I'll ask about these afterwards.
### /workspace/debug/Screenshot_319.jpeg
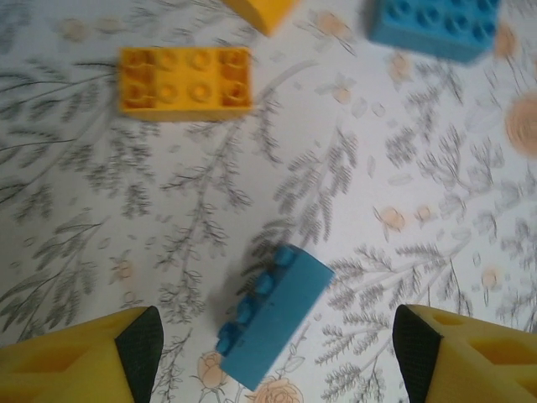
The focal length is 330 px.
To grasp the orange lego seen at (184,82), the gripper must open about 0.03 metres.
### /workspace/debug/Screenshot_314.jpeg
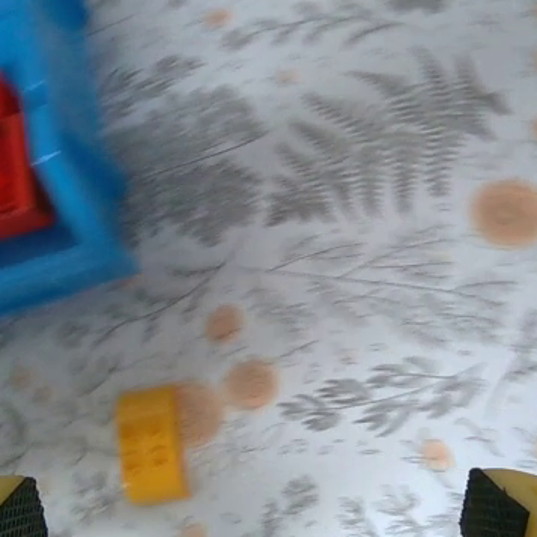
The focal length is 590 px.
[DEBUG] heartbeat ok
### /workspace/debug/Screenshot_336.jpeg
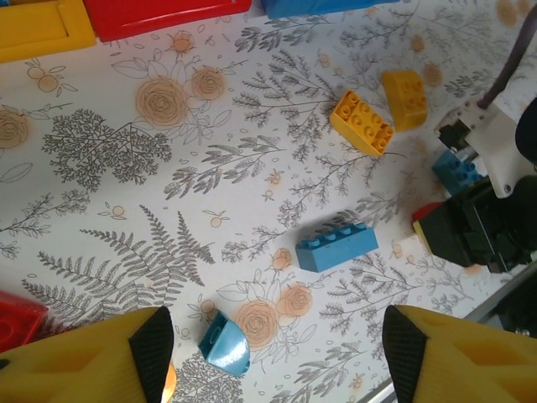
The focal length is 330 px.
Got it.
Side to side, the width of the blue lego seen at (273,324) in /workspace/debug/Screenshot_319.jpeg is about 0.03 metres.
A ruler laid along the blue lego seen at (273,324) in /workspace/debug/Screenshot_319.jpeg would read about 0.06 metres.
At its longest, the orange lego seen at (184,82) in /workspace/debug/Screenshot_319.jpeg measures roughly 0.06 metres.
